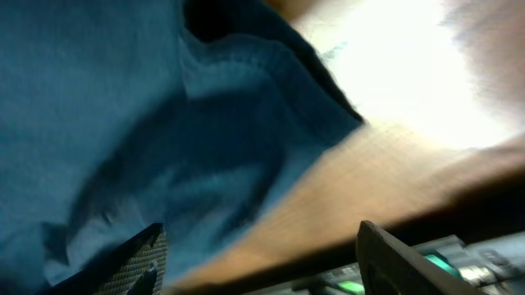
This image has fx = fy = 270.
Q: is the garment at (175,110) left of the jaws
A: Yes
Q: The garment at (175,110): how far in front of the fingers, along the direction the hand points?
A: Still 50 millimetres.
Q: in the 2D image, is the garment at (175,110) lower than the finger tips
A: No.
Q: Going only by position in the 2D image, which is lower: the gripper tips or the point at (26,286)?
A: The point at (26,286) is lower in the 2D image.
